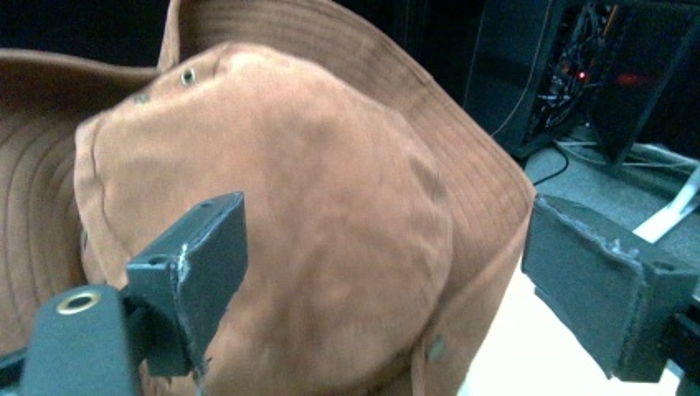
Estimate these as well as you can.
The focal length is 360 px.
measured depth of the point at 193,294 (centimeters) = 7.0
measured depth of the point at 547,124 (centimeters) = 175.2
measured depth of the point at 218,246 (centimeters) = 8.1
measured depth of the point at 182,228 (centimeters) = 7.8
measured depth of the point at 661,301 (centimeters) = 6.2
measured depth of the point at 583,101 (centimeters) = 180.5
